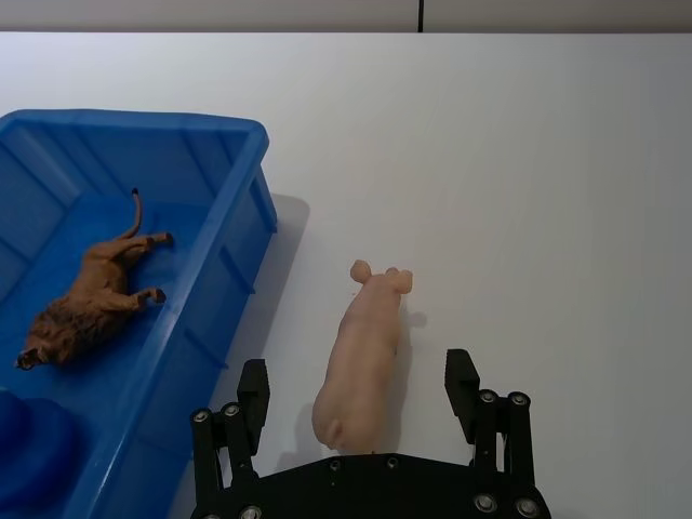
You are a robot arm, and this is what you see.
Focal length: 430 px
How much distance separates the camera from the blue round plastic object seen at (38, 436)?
Roughly 19.4 cm.
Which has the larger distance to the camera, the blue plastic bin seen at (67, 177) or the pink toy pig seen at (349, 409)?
The blue plastic bin.
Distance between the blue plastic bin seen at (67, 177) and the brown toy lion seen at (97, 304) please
Roughly 12.6 cm.
